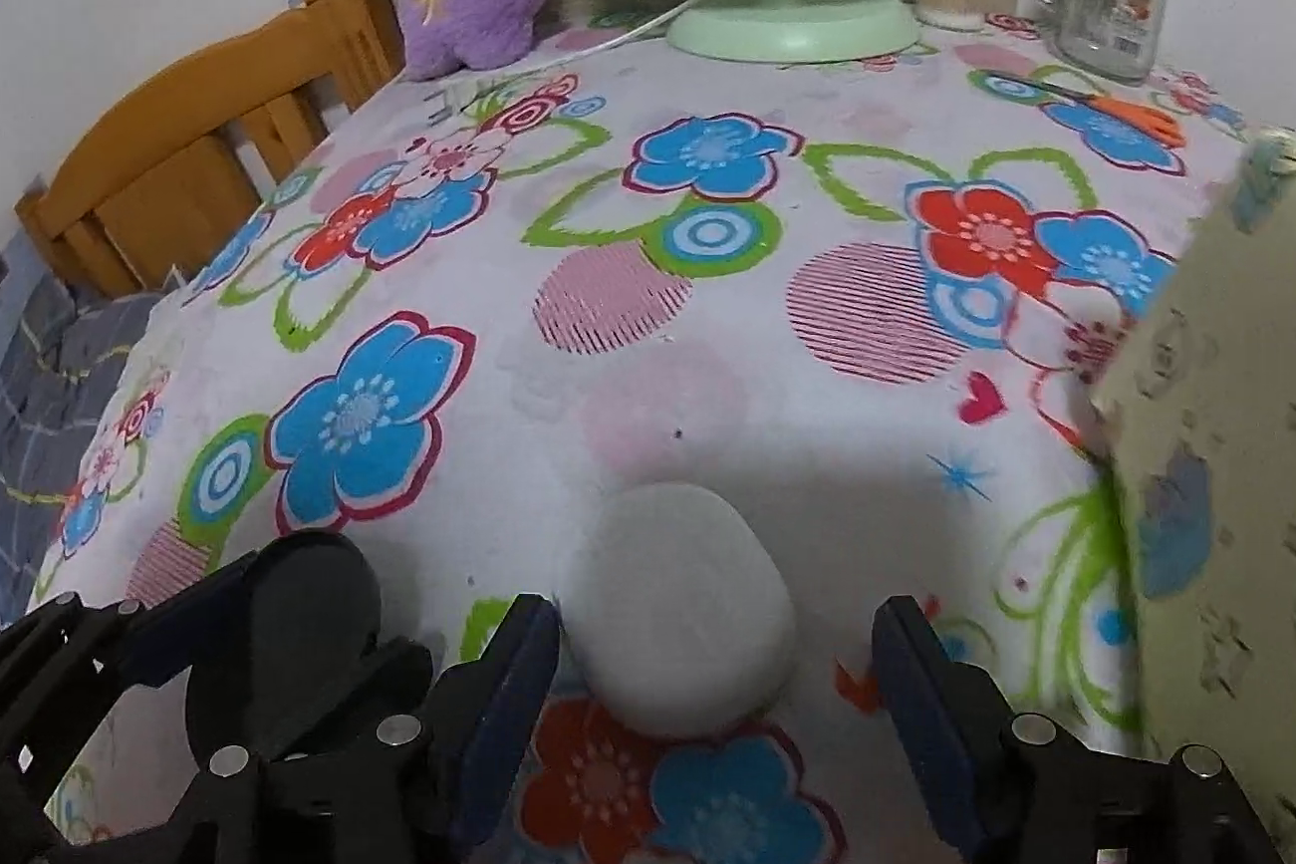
1. To bring the black case at pixel (296, 637) to the white oval case at pixel (684, 617), should the robot move it toward the left or the right side of the image?
Right.
2. Considering the gripper fingers open to 70 millimeters, is the white oval case at pixel (684, 617) narrow enough to fit between them?
Yep.
